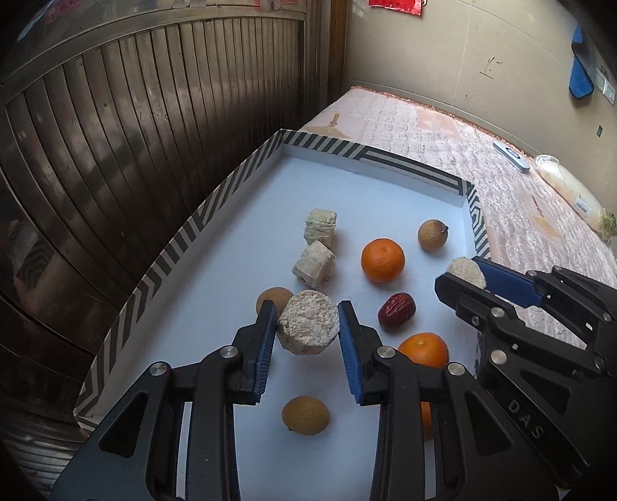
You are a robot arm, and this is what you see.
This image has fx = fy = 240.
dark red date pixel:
(396, 310)
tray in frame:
Y
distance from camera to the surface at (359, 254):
7 inches
